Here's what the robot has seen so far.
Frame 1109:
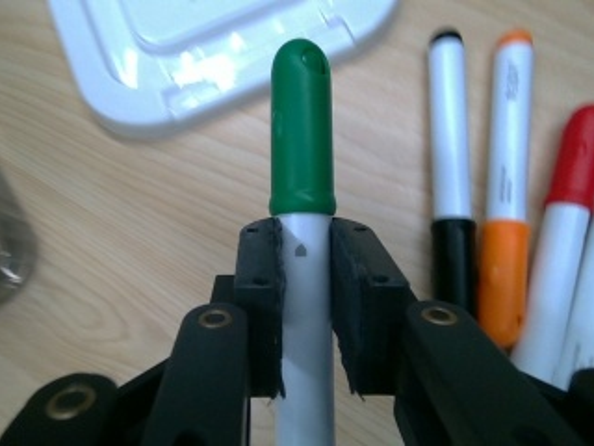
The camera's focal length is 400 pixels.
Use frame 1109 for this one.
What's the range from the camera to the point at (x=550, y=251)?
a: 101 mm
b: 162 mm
b

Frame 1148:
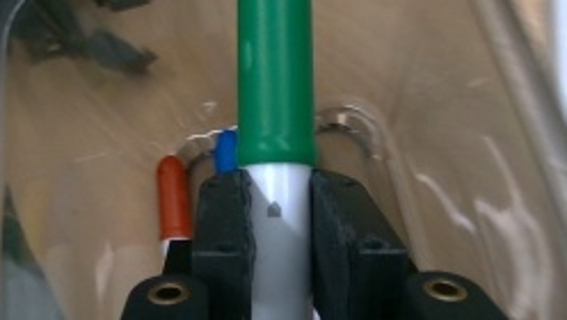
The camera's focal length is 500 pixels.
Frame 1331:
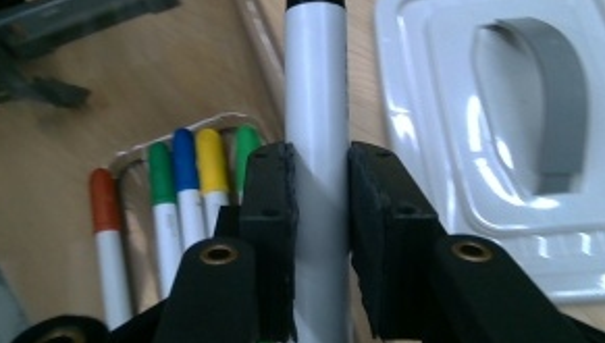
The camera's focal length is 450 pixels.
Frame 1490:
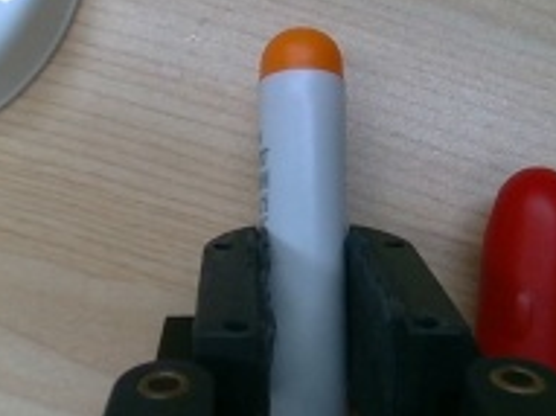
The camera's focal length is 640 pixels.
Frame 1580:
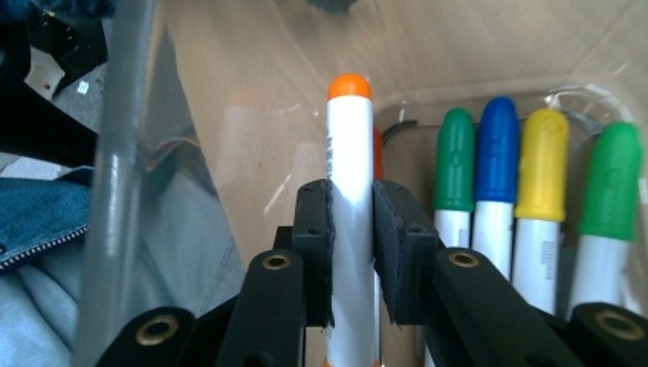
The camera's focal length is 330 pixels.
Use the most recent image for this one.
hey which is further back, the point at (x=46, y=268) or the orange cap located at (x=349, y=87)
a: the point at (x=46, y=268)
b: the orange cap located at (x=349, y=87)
a

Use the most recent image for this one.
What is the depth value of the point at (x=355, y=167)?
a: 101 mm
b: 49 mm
a

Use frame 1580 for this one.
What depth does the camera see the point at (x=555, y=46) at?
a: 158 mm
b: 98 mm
a

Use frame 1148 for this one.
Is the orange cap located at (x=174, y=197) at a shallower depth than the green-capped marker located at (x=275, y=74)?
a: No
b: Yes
a

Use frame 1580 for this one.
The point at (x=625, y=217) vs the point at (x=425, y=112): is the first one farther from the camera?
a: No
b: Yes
a

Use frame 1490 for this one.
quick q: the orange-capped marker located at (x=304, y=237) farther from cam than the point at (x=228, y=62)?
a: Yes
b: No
b

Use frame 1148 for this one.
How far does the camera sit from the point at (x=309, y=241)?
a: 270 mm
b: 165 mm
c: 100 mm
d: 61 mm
c

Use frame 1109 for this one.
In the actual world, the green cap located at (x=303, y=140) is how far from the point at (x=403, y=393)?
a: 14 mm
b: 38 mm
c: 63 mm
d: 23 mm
c

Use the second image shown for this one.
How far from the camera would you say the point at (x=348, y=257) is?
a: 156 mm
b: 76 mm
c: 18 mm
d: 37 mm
b

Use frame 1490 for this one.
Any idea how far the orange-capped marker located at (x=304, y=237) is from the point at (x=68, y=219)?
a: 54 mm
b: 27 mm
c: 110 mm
a

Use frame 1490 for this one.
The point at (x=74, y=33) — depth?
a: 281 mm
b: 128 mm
b

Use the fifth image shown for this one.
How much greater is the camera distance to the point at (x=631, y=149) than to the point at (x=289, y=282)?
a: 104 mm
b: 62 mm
b

